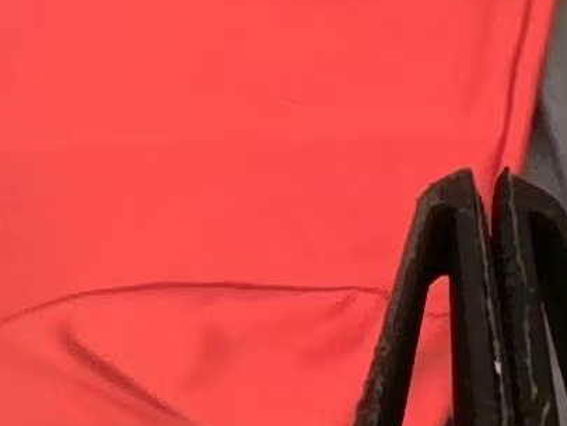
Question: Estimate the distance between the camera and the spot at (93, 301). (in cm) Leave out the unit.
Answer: 27.6

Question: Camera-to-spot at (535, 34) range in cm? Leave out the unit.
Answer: 21.2

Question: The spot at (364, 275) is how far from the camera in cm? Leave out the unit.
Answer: 23.8

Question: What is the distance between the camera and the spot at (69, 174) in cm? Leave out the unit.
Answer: 26.9

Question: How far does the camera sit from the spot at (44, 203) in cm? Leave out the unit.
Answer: 27.4

